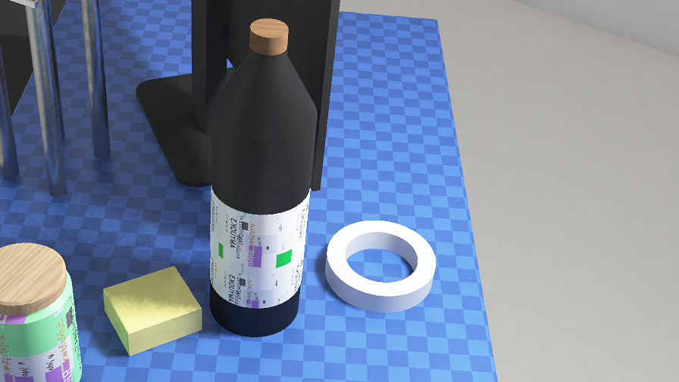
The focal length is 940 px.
1. Any idea how far the bottle seen at (x=260, y=187) is from the box seen at (x=152, y=310) (inches)? No need to be exact. Just the number.
7
2. Camera distance of the bottle seen at (x=260, y=187) (inches)? No need to be exact. Just the number.
31
3. Please tell me the depth of the box seen at (x=152, y=310) as seen from the camera. Answer in inches. No need to be exact. Just the number.
34
